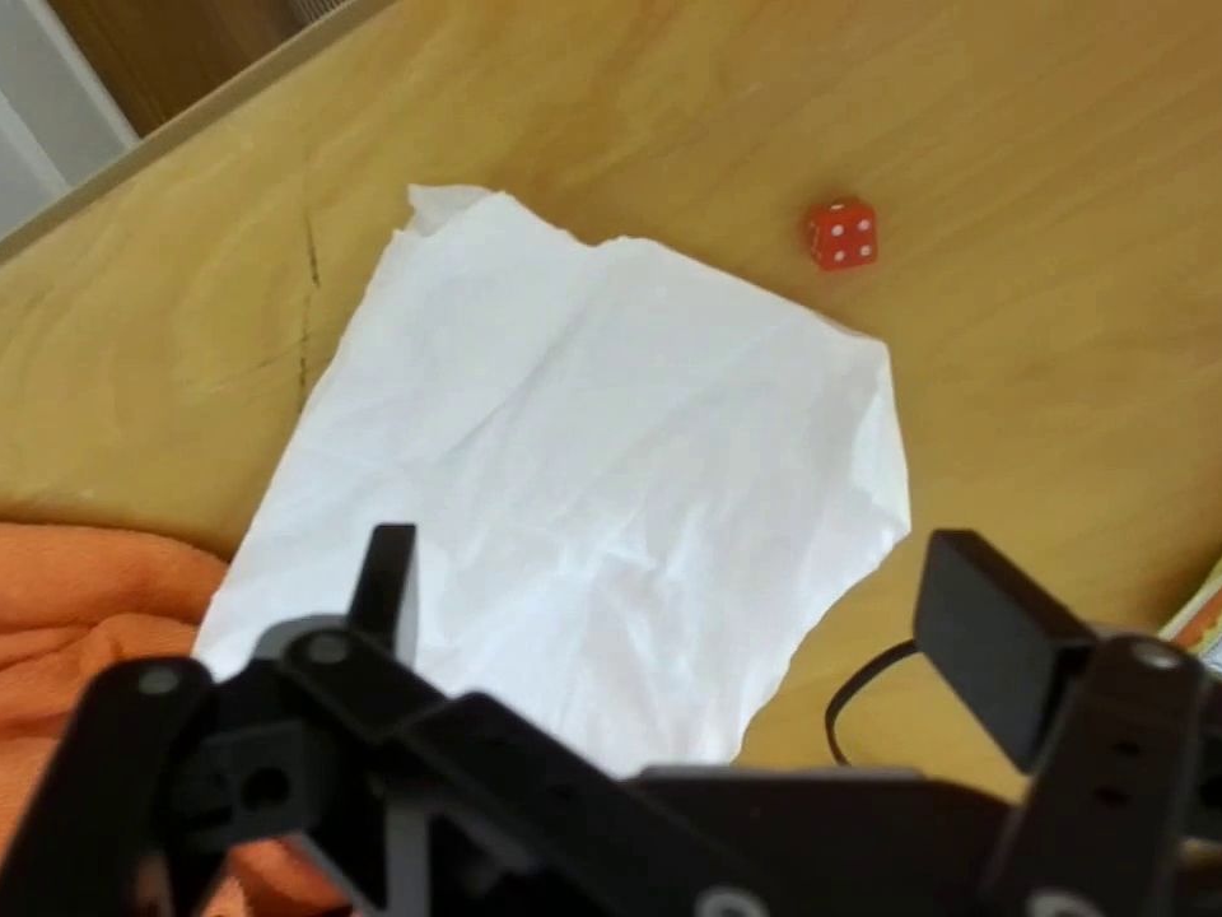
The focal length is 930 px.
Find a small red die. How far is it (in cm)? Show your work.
Location: (844, 243)
Edges: (836, 201), (850, 266)
Span in the image = √((850 − 836)² + (266 − 201)²) = 66 px
Actual span ≈ 1.9 cm
Distance from the camera = focal length × actual span ÷ span in the image = 930 × 1.9 ÷ 66 = 26.8 cm
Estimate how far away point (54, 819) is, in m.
0.086
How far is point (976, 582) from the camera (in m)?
0.140
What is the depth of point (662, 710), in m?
0.336
